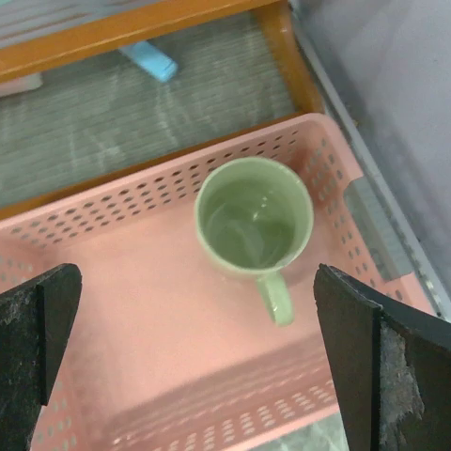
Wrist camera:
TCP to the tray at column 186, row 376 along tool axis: 44 millimeters
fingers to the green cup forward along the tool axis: 176 millimeters
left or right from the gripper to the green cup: right
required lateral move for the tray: left
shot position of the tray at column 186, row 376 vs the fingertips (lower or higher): lower
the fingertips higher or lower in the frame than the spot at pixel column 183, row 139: lower
